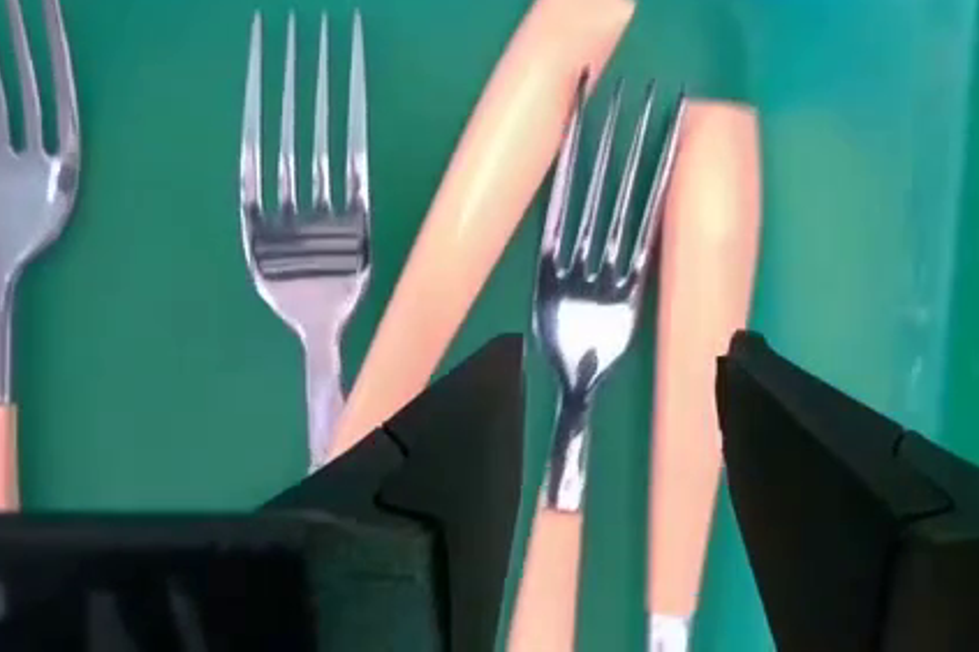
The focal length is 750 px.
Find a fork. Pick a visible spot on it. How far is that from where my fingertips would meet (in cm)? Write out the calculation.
Where the fingertips would meet: pixel (619, 366), depth ~ 10.9 cm
Fork: pixel (306, 246), depth ~ 16.0 cm
Ahead = object depth - fingertip depth = 16.0 - 10.9 = 5.1 cm
Right of the fingertips ~ -6.2 cm
Down from the fingertips ~ -1.7 cm
Straight-line distance = sqrt(ahead**2 + right**2 + down**2) = sqrt(5.1**2 + (-6.2)**2 + (-1.7)**2) = 8.2 cm
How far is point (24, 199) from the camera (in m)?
0.155
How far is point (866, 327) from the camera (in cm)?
17.4
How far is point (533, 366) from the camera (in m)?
0.167
